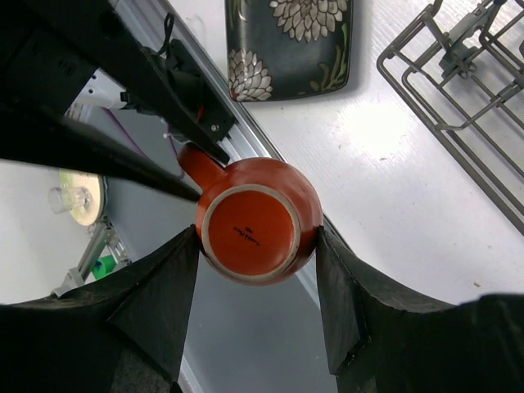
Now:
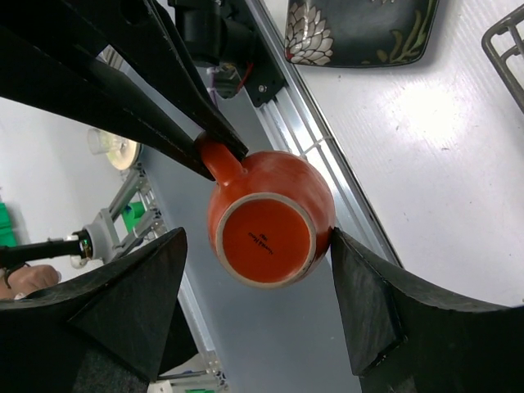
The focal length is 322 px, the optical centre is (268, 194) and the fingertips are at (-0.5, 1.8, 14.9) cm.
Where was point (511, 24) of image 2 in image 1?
[395, 50]
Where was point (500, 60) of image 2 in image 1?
[395, 79]
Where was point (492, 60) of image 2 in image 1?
[387, 79]
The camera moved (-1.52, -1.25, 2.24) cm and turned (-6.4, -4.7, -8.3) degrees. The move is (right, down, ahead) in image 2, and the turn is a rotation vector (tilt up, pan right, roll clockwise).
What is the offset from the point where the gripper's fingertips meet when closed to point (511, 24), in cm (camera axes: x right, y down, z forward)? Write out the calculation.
In image 1: (395, 50)
Lens distortion: small
Without the rotation = (395, 50) rotated by (6.4, 4.7, 8.3) degrees = (460, 22)
Shift in x = 460 - 511 = -51 px
Pixels from centre = 460 - 268 = 192 px
Depth = (focal length * move right - pixels from centre * move ahead) / shift = (322 * (-1.52) - 192 * 2.24) / (-51) = (-489.44 - 430.08) / (-51) = -919.52 / (-51) = 18.0 cm
Right of the camera: about 13.8 cm
Down from the camera: about -9.6 cm
From the fingertips = (right, down, depth) - fingertips = (13.8, -9.6, 18.0) - (-0.5, 1.8, 14.9) = (14.3, -11.4, 3.1) cm
Between the fingers? no
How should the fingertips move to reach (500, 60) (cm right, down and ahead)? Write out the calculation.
In image 1: (395, 79)
Lens distortion: small
Without the rotation = (395, 79) rotated by (6.4, 4.7, 8.3) degrees = (453, 55)
Shift in x = 453 - 500 = -47 px
Pixels from centre = 453 - 268 = 185 px
Depth = (focal length * move right - pixels from centre * move ahead) / shift = (322 * (-1.52) - 185 * 2.24) / (-47) = (-489.44 - 414.4) / (-47) = -903.84 / (-47) = 19.2 cm
Right of the camera: about 14.1 cm
Down from the camera: about -8.1 cm
From the fingertips = (right, down, depth) - fingertips = (14.1, -8.1, 19.2) - (-0.5, 1.8, 14.9) = (14.6, -9.9, 4.3) cm
Between the fingers? no
